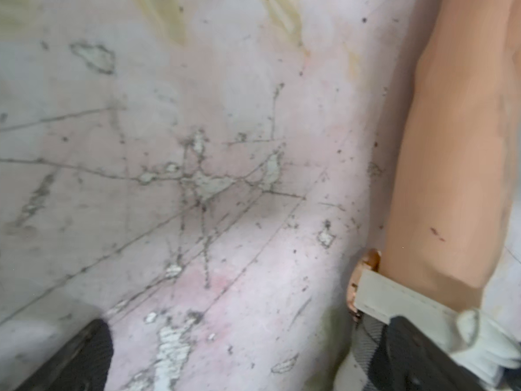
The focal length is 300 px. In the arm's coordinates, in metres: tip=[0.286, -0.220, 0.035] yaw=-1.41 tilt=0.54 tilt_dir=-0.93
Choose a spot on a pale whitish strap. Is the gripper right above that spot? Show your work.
Pale whitish strap: pixel (481, 346)
Where the gripper would land: (222, 297)
Error right in the picture ~ 0.071 m
Error up in the picture ~ -0.007 m
Picture right, in the arm's axes = (cos(yaw), sin(yaw)) = (cos(-1.41), sin(-1.41)) = (0.160, -0.987)
Picture up, in the arm's axes = (-sin(yaw), cos(yaw)) = (0.987, 0.160)
Move = error right * picture right + error up * picture up = 0.071 * (0.160, -0.987) + (-0.007) * (0.987, 0.160) = (0.004, -0.071) m
Goal = tip + move = (0.286, -0.220) + (0.004, -0.071) = (0.290, -0.291) m
Length of the move = sqrt(0.004**2 + (-0.071)**2) = 0.071 m
Lined up (within 0.02 m)? 0.071 >= 0.02, so no
